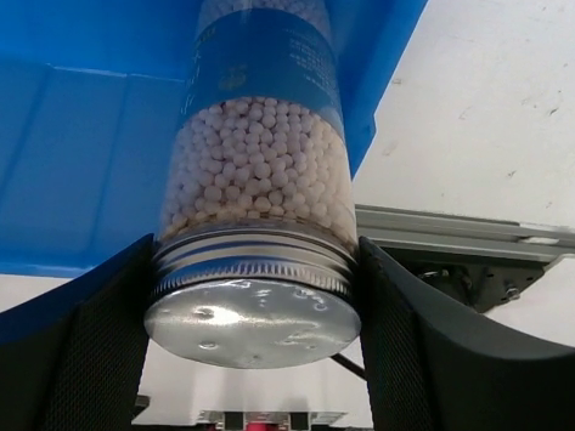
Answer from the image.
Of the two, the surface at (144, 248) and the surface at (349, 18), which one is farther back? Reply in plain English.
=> Between the surface at (144, 248) and the surface at (349, 18), the one lying at greater depth is the surface at (349, 18).
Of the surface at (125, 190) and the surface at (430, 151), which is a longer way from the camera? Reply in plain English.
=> As for the surface at (125, 190) and the surface at (430, 151), the farther away is the surface at (430, 151).
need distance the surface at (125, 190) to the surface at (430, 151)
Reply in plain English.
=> The estimated distance from the surface at (430, 151) to the surface at (125, 190) is 188 mm.
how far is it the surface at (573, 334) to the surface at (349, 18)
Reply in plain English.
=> The estimated distance from the surface at (349, 18) to the surface at (573, 334) is 522 mm.
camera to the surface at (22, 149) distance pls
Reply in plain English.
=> The picture puts the surface at (22, 149) at a depth of 201 mm.
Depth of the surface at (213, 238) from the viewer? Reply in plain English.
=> The surface at (213, 238) lies at roughly 113 mm from the camera.
